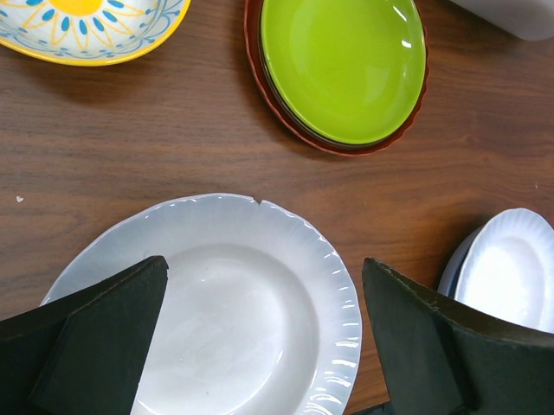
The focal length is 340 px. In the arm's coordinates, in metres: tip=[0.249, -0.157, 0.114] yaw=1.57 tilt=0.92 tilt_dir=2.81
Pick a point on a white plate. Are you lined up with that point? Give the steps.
White plate: pixel (258, 332)
Spot straight below the gripper: (221, 249)
Gap right in the image: about 0.034 m
Gap up in the image: about -0.065 m
Image right, in the arm's axes = (cos(yaw), sin(yaw)) = (cos(1.57), sin(1.57)) = (0.001, 1.000)
Image up, in the arm's axes = (-sin(yaw), cos(yaw)) = (-1.000, 0.001)
Move = gap right * image right + gap up * image up = 0.034 * (0.001, 1.000) + (-0.065) * (-1.000, 0.001) = (0.065, 0.034) m
Target = tip + move = (0.249, -0.157) + (0.065, 0.034) = (0.314, -0.123) m
Distance to move = sqrt(0.065^2 + 0.034^2) = 0.073 m
Lined up (within 0.02 m)? 0.073 >= 0.02, so no
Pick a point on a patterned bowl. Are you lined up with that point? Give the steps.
Patterned bowl: pixel (67, 32)
Spot straight below the gripper: (221, 249)
Gap right in the image: about -0.088 m
Gap up in the image: about 0.126 m
Image right, in the arm's axes = (cos(yaw), sin(yaw)) = (cos(1.57), sin(1.57)) = (0.001, 1.000)
Image up, in the arm's axes = (-sin(yaw), cos(yaw)) = (-1.000, 0.001)
Move = gap right * image right + gap up * image up = -0.088 * (0.001, 1.000) + 0.126 * (-1.000, 0.001) = (-0.126, -0.088) m
Target = tip + move = (0.249, -0.157) + (-0.126, -0.088) = (0.123, -0.245) m
Distance to move = sqrt((-0.126)^2 + (-0.088)^2) = 0.154 m
Lined up (within 0.02 m)? 0.154 >= 0.02, so no
